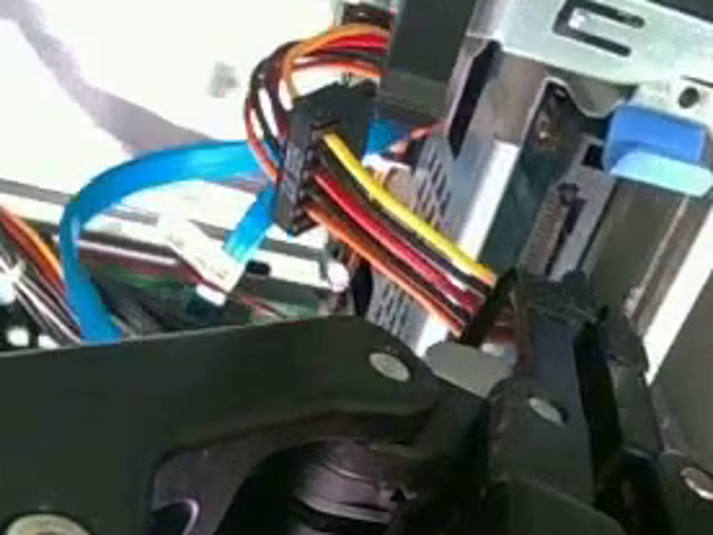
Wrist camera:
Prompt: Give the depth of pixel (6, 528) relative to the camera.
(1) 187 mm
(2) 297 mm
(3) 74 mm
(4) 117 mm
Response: (3)

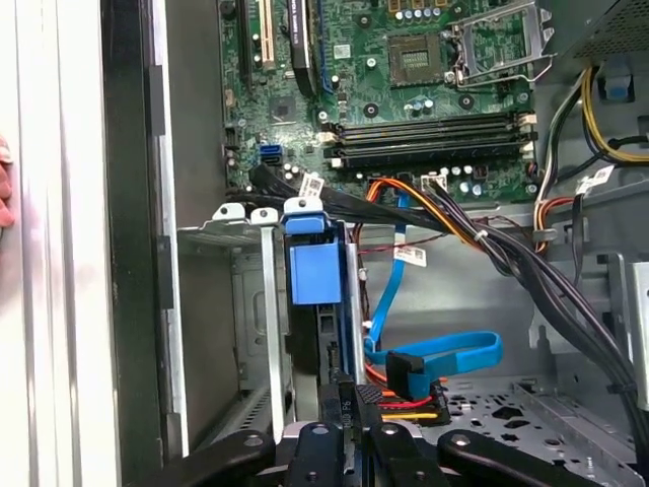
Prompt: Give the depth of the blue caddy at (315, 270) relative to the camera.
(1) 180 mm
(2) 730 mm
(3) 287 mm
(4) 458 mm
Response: (1)

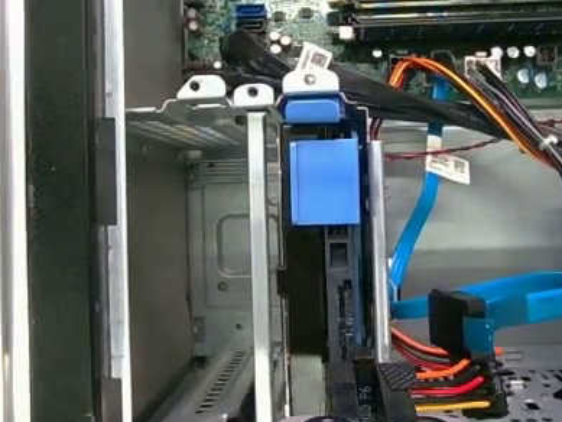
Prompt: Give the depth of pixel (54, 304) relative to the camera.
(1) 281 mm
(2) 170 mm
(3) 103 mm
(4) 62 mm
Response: (2)

